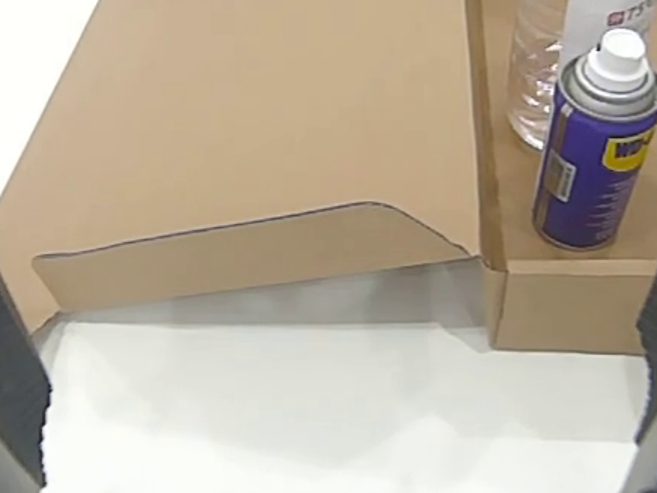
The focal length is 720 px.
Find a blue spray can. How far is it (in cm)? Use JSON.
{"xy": [608, 99], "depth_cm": 28.8}
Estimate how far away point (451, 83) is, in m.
0.354
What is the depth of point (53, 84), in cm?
48.7
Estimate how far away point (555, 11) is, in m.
0.330
